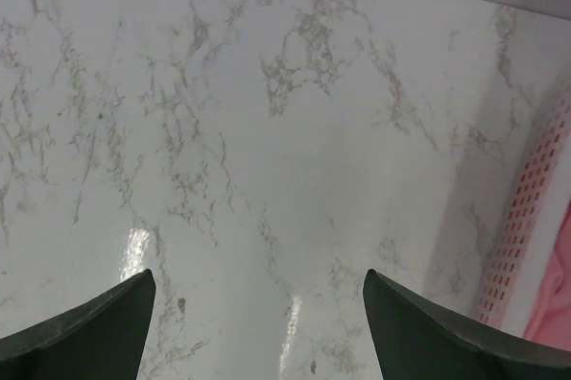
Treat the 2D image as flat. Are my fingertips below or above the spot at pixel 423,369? above
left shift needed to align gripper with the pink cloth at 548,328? no
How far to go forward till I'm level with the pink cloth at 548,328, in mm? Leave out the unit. 26
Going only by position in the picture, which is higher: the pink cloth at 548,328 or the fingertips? the fingertips
